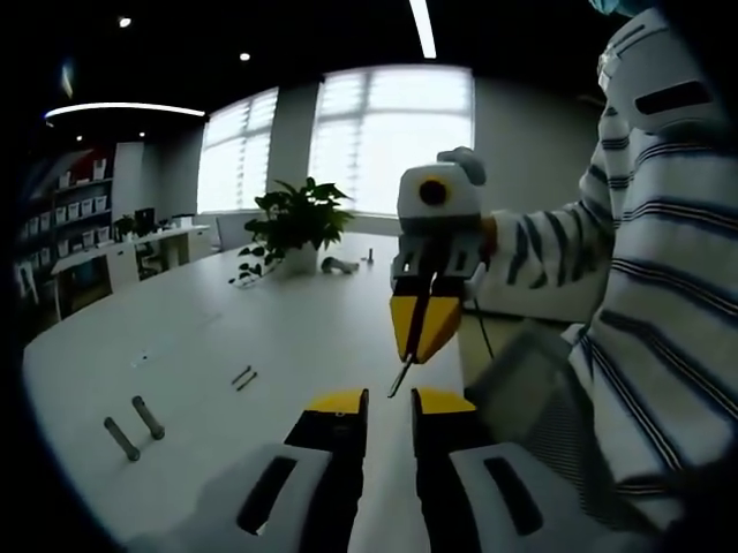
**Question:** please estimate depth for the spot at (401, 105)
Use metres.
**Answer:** 2.075 metres or so.

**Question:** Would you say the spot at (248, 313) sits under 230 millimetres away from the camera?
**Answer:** nope

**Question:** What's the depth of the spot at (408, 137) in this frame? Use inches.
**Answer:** Depth: 85.6 inches.

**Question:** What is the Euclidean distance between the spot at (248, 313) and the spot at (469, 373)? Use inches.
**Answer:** Approximately 60.4 inches.

